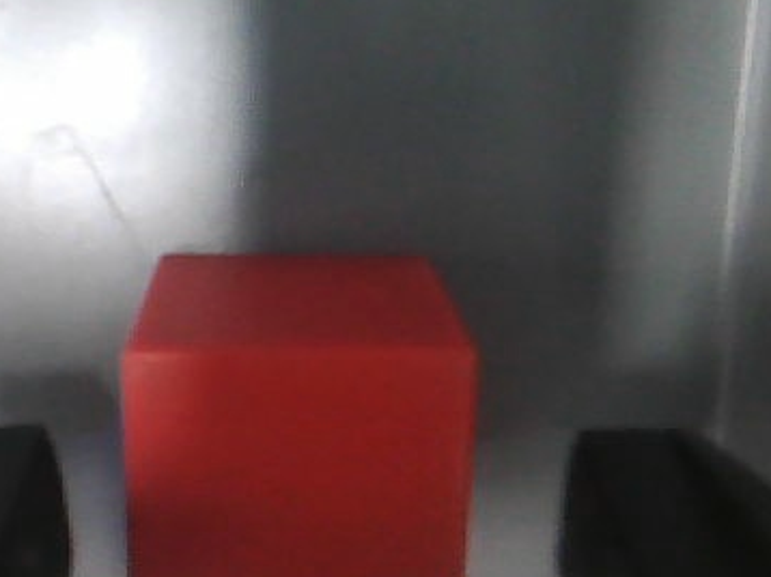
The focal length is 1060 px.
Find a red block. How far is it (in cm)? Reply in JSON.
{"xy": [300, 386], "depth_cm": 10.7}
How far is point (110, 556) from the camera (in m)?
0.152
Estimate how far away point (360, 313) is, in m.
0.117
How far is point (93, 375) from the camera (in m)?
0.145
